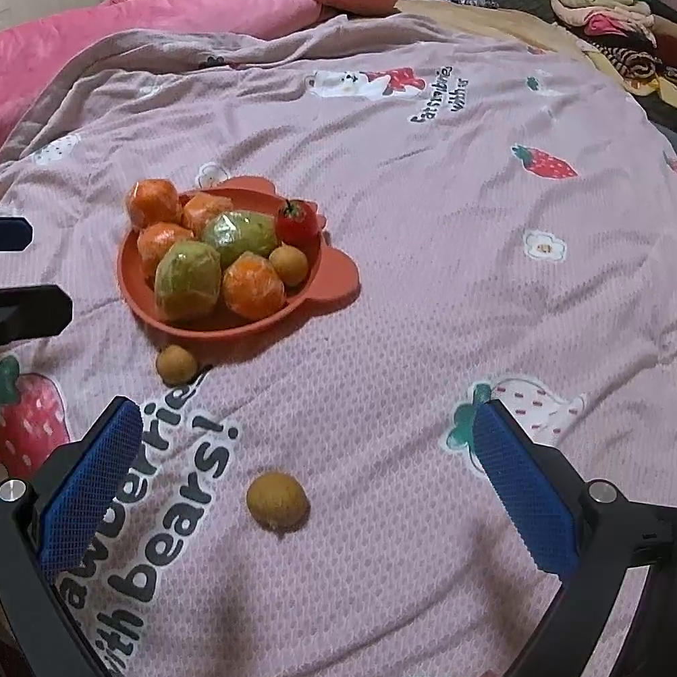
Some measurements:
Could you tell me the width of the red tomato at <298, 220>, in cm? 2.6
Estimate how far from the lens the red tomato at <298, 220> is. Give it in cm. 24.8
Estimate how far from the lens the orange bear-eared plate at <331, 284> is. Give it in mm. 235
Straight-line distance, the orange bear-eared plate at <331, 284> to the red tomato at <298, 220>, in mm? 45
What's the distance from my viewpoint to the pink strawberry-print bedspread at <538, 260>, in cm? 25.0
